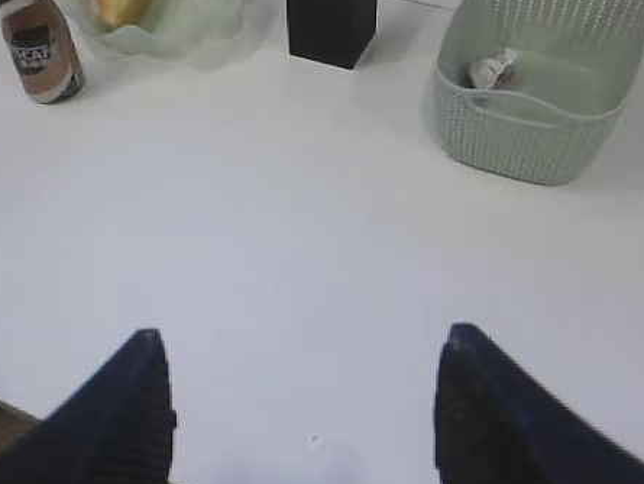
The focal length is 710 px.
depth check: the spot at <130, 128> beyond the spot at <539, 460>?
1. No
2. Yes
Answer: 2. Yes
What's the front-to-back distance from the spot at <547, 439> to the spot at <408, 281>, relative to the camera?
1. 90.2 cm
2. 11.8 cm
3. 23.3 cm
4. 45.9 cm
Answer: 4. 45.9 cm
closer one? the spot at <550, 354> / the spot at <319, 142>
1. the spot at <550, 354>
2. the spot at <319, 142>
Answer: 1. the spot at <550, 354>
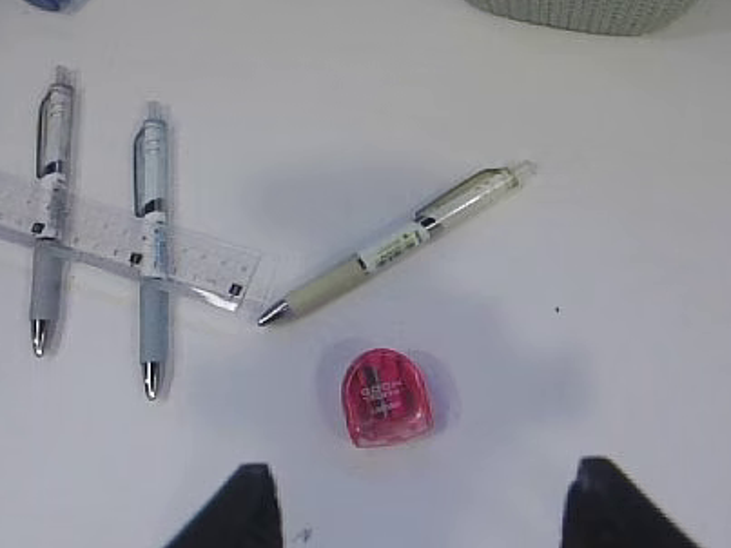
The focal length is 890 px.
What's the front-to-back distance from the spot at <643, 434> to the spot at <133, 39>, relative to the camera?
1. 3.8 cm
2. 9.5 cm
3. 15.1 cm
4. 6.0 cm
Answer: 2. 9.5 cm
closer one? the spot at <238, 260> / the spot at <200, 536>
1. the spot at <200, 536>
2. the spot at <238, 260>
Answer: 1. the spot at <200, 536>
